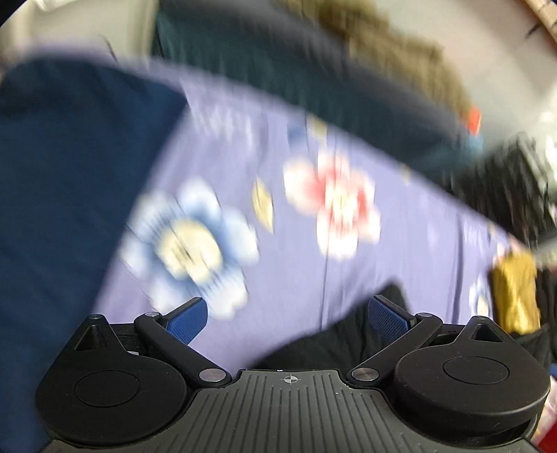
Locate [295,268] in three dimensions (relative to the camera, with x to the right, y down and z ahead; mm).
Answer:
(9, 36, 258)

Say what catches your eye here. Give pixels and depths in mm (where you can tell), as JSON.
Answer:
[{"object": "dark blue cloth", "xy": [70, 181], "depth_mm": 141}, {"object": "bedsheet", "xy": [278, 244], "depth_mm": 261}, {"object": "black garment", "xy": [334, 342]}]

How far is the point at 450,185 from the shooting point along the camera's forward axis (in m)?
1.045

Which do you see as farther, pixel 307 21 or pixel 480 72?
pixel 480 72

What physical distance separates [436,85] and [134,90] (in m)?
0.845

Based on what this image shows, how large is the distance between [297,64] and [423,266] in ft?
2.219

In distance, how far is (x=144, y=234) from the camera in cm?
20.5

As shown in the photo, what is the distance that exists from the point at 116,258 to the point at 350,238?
0.251 m

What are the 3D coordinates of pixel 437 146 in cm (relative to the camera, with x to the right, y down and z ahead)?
(51.3, -29.2, 74.1)

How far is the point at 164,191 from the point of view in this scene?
22.8 centimetres

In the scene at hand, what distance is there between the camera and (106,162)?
162 mm

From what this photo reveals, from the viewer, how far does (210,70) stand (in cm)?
75.3

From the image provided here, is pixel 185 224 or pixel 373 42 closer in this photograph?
pixel 185 224

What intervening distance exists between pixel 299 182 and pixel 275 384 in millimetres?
266

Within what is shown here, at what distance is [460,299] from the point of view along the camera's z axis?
0.362 metres

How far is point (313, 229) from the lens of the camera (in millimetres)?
287

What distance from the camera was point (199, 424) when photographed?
4.3cm

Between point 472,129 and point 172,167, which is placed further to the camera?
point 472,129
